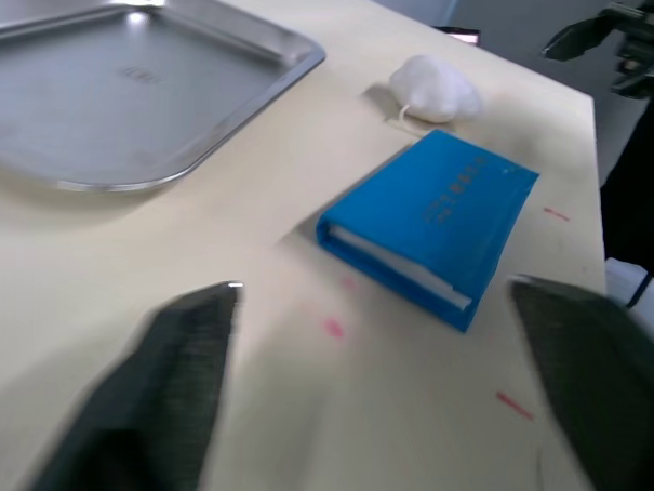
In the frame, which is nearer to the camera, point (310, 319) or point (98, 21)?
point (310, 319)

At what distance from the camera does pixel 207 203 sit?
0.740ft

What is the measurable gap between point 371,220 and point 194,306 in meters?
0.143

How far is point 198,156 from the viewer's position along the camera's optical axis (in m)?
0.231

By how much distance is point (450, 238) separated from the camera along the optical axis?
216 mm

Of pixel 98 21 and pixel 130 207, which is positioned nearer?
pixel 130 207

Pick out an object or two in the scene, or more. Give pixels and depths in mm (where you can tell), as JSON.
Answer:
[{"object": "pack", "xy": [432, 222], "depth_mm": 224}, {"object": "tray", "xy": [258, 92]}]

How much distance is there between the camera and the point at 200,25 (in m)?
0.429

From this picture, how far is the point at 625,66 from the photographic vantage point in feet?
1.163

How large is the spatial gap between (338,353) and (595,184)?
33.7cm

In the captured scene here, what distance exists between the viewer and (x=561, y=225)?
310mm

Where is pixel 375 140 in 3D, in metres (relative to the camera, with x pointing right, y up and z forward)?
(0.038, 0.082, 0.334)

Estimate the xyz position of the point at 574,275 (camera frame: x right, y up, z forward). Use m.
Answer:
(0.156, -0.019, 0.262)

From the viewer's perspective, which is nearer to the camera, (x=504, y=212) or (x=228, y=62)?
(x=504, y=212)

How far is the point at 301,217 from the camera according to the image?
0.772 ft

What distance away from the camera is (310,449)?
5.64 inches

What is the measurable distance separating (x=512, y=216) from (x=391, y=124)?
0.155m

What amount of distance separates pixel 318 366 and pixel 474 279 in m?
0.082
